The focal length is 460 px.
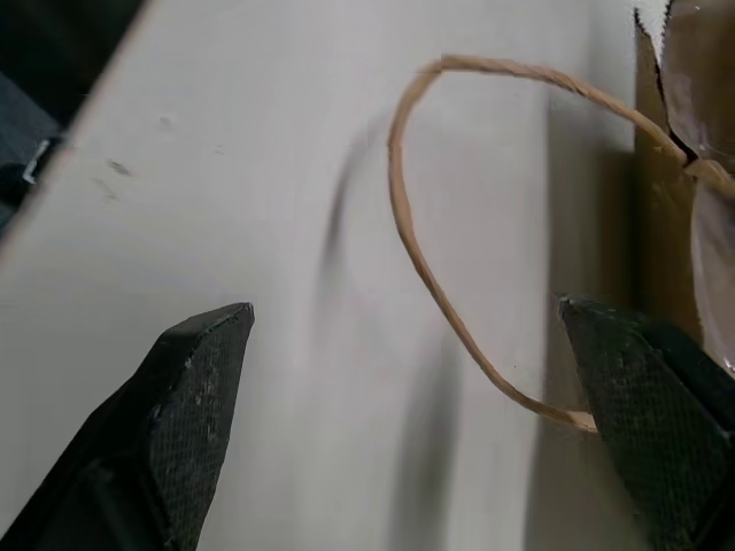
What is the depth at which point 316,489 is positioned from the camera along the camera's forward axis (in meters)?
0.111

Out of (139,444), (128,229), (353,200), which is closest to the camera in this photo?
(139,444)

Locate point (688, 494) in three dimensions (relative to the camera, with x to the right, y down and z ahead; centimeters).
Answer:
(4.5, 3.1, 6.2)

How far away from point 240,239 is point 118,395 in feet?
0.184

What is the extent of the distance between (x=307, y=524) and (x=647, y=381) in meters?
0.082

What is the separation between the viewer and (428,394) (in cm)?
13.5

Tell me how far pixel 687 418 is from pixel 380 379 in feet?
0.251

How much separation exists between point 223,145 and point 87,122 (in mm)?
30

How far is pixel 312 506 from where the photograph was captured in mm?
109

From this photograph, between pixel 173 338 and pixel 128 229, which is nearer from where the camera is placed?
pixel 173 338

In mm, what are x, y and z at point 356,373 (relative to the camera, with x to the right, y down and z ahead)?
(-2, 27, 124)

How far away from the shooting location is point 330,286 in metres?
0.125

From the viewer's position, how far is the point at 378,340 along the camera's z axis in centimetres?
12.9

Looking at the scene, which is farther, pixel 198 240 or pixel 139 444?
pixel 198 240

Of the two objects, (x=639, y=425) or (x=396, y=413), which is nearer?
(x=639, y=425)

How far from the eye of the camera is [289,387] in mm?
112

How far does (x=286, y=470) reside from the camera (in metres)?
0.107

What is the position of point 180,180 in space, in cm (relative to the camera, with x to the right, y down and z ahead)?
(-4.4, -2.3, 10.8)

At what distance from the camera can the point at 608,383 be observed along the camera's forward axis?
82 millimetres

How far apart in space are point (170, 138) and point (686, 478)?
0.393ft

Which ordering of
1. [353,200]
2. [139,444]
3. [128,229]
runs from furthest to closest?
[353,200] > [128,229] > [139,444]

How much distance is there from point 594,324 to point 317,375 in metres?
0.067

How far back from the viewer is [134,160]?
10.3 cm
